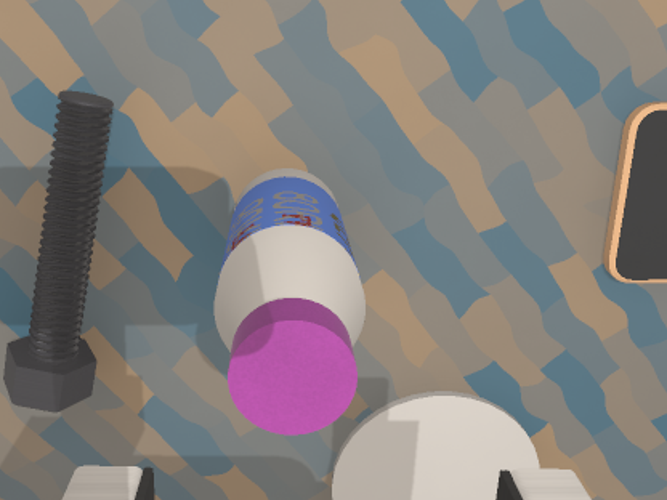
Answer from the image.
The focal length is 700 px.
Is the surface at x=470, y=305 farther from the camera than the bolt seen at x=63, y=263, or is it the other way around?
My answer is the surface at x=470, y=305.
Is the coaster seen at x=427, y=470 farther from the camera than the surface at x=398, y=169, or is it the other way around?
My answer is the coaster seen at x=427, y=470.
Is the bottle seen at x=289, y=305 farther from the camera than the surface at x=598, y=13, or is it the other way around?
My answer is the surface at x=598, y=13.
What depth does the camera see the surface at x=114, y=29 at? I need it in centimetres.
It's roughly 25.4 centimetres from the lens.
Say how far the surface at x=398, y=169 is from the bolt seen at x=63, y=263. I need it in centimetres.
Straight line: 13.4 centimetres.
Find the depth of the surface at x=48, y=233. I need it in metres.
0.256 metres.
